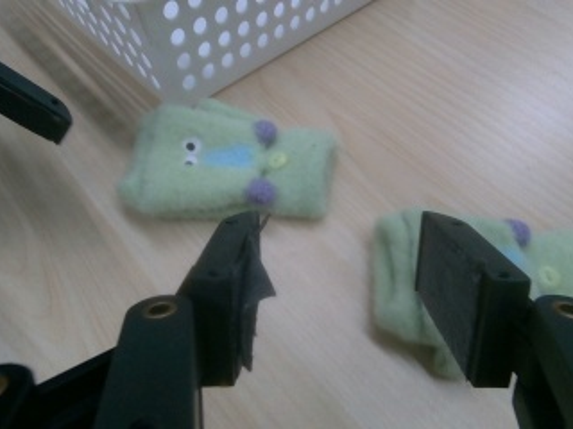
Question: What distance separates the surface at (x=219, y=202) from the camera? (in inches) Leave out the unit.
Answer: 8.1

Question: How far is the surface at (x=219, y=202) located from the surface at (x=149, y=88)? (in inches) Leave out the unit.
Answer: 4.2

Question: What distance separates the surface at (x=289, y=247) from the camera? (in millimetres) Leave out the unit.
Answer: 205

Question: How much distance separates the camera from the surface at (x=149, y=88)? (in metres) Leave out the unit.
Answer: 0.257

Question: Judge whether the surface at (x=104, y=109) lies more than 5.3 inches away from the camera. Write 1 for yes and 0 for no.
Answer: 1

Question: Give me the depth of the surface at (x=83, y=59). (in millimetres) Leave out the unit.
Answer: 284

